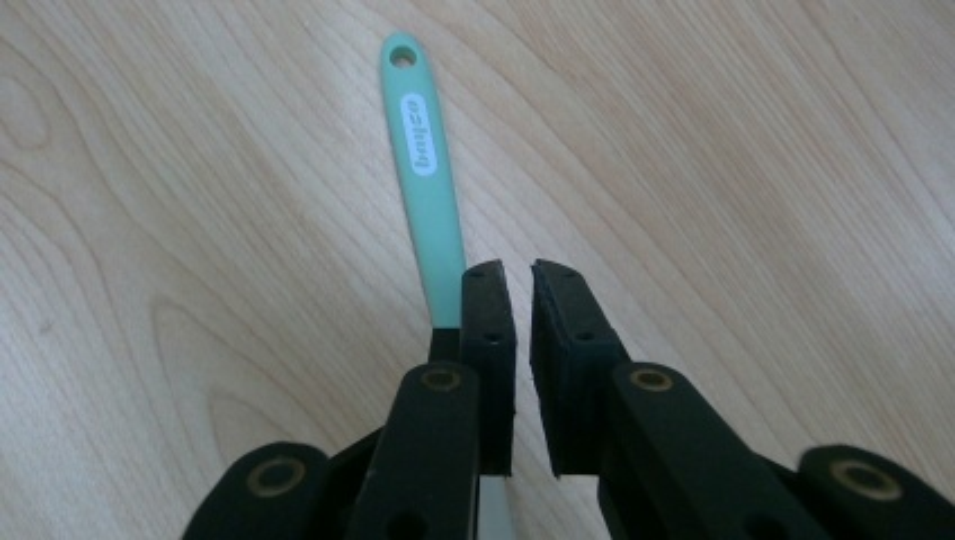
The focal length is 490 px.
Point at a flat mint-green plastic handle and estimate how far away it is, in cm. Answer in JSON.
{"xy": [433, 187], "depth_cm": 13.7}
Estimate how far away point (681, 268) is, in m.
0.147
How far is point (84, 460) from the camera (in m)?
0.122
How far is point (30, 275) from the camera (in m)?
0.127
